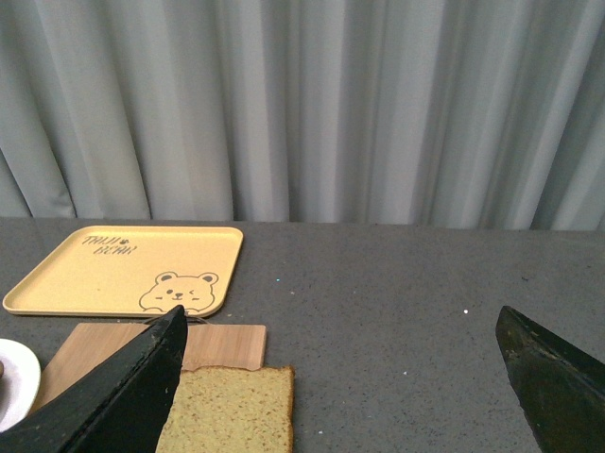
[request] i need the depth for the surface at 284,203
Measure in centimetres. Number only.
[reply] 73.0
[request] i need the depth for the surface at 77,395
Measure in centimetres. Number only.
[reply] 6.7
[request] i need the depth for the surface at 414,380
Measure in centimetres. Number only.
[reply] 41.3
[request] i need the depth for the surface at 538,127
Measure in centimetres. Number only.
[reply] 62.9
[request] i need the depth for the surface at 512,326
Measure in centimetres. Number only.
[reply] 9.3
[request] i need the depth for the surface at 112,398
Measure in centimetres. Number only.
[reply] 6.7
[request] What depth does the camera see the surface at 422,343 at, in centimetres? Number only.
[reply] 46.0
